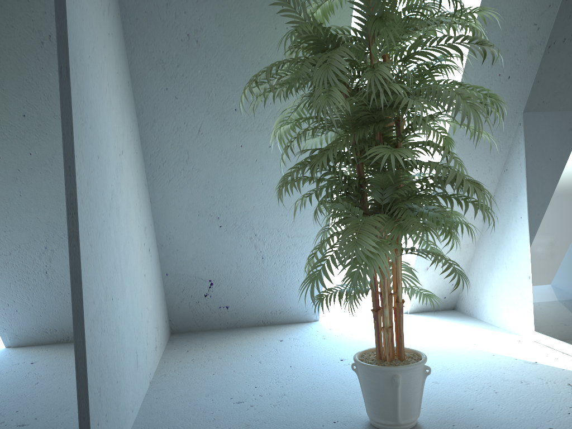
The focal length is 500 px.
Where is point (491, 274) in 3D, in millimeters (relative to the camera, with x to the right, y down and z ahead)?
(1405, 410, 3381)

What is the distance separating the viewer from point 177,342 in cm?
341

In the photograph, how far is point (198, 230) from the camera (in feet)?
10.3

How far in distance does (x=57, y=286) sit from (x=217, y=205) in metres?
1.79

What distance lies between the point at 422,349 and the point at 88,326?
2036 mm

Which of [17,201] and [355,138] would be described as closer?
[17,201]

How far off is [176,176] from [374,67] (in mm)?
1445

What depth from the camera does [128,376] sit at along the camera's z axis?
2.03 m

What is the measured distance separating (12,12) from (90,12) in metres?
0.70

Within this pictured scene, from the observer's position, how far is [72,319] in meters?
1.39

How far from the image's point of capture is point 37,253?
1155mm

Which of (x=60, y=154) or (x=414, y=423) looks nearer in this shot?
(x=60, y=154)

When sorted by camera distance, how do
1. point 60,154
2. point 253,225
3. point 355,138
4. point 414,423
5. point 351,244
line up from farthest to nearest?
point 253,225
point 414,423
point 355,138
point 351,244
point 60,154

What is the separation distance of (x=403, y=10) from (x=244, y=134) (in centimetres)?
124

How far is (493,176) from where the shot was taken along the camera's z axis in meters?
3.21

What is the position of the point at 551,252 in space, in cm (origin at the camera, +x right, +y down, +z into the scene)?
(148, 21, 276)

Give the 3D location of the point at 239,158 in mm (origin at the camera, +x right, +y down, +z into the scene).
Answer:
(-270, -322, 2867)

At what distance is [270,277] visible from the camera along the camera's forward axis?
11.4 feet

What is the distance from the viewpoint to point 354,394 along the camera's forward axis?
2271 mm

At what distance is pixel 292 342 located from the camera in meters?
3.22

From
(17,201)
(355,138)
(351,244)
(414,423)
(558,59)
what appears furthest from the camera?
(558,59)

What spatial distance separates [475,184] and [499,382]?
1.17 metres
